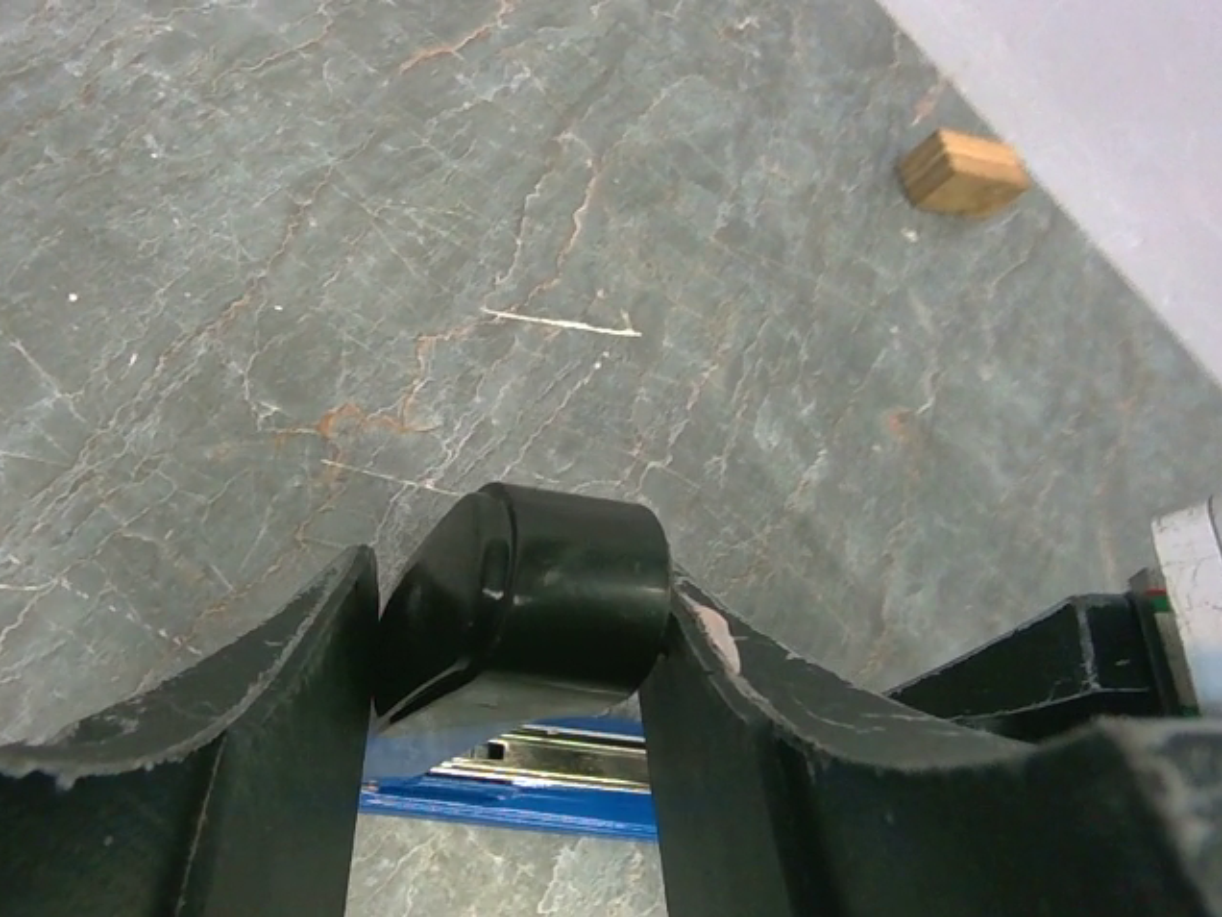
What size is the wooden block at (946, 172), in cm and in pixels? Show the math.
Real span ≈ 6.7 cm
Edges: (902, 162), (1024, 190)
Span in pixels = sqrt((1024 - 902)^2 + (190 - 162)^2) = 125 px
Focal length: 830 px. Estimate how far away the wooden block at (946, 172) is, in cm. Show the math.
Depth = focal length * real span / span in pixels = 830 * 6.7 / 125 = 44.5 cm
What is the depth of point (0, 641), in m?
0.217
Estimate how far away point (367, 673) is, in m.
0.123
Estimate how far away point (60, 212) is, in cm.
26.7
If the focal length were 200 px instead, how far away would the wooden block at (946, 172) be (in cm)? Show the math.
Depth = focal length * real span / span in pixels = 200 * 6.7 / 125 = 10.7 cm
